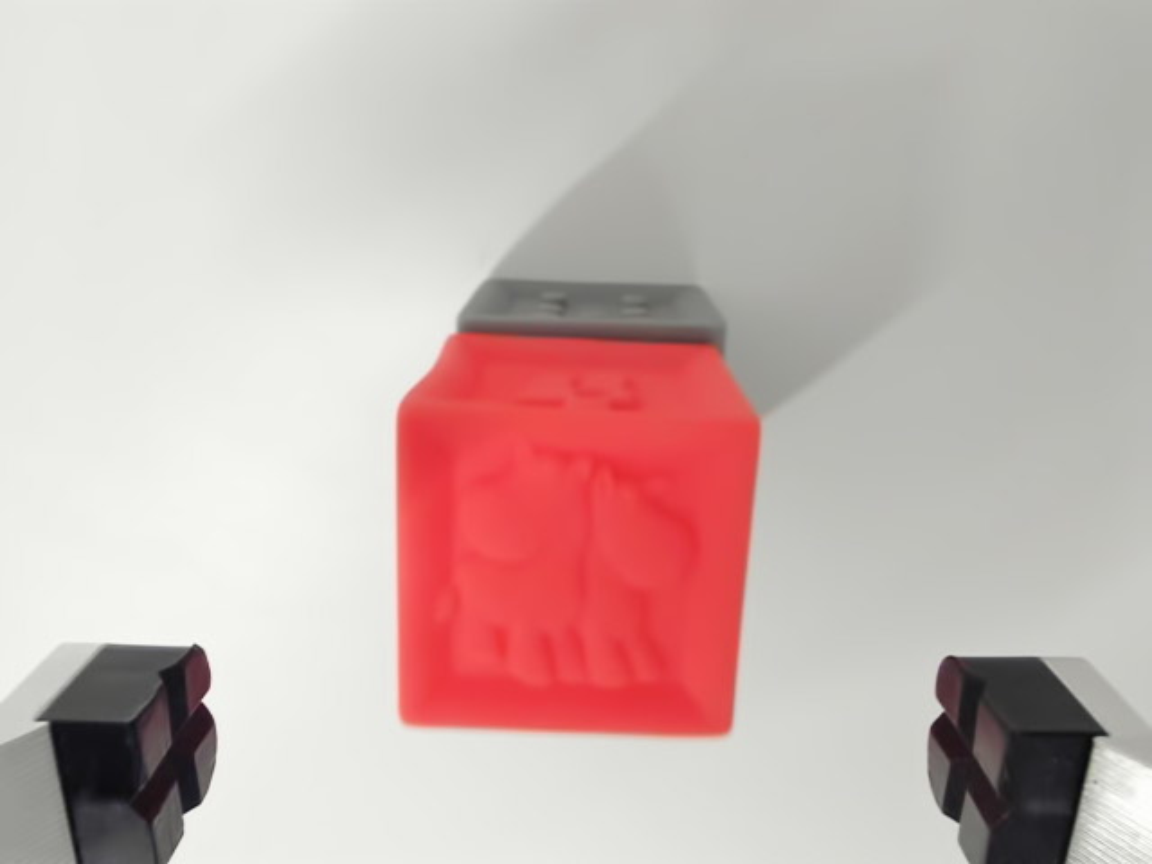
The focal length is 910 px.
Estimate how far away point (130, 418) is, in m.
0.244
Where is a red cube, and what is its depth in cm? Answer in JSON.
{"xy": [578, 472], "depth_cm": 13.8}
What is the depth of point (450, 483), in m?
0.138
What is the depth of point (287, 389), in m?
0.242
